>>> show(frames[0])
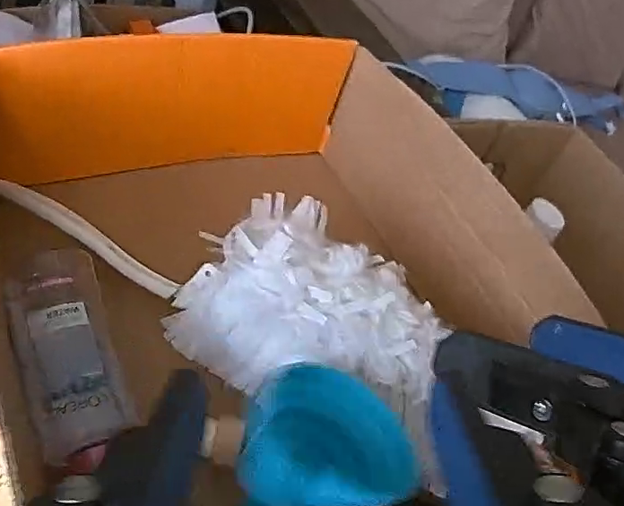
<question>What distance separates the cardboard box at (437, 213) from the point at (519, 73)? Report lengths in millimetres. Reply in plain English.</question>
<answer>~721 millimeters</answer>
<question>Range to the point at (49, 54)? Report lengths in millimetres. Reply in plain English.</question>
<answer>245 millimeters from the camera.</answer>
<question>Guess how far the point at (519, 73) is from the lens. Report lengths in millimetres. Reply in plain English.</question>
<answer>That's 916 millimeters.</answer>
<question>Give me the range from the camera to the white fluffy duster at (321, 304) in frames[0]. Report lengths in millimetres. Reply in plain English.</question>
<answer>Around 241 millimeters.</answer>
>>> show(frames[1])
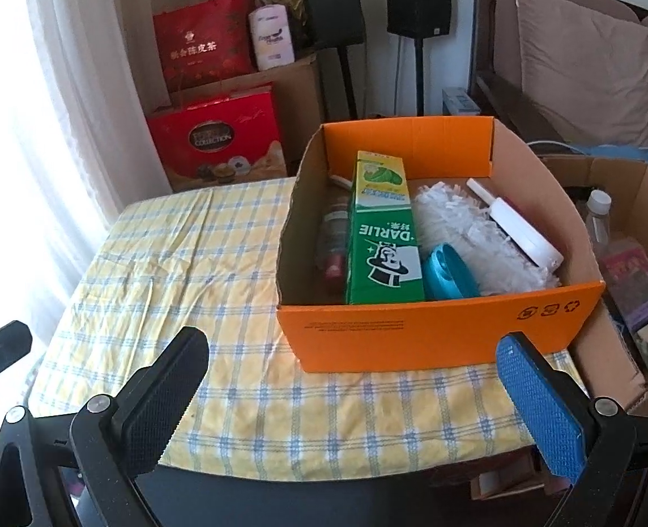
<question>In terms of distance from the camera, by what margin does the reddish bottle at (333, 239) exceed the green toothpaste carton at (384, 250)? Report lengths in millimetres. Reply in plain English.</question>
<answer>by 85 millimeters</answer>
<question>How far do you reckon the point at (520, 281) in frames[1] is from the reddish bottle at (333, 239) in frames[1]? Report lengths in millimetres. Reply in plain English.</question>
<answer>It comes to 194 millimeters.</answer>
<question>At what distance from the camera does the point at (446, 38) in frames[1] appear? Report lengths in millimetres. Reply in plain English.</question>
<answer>It's 947 millimeters away.</answer>
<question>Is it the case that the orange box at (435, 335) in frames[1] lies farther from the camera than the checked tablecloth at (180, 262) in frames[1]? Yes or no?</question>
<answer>No.</answer>
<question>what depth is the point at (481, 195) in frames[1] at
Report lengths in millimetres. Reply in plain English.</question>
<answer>Somewhere near 385 millimeters.</answer>
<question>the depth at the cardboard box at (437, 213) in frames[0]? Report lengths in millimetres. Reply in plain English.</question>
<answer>The depth is 332 millimeters.</answer>
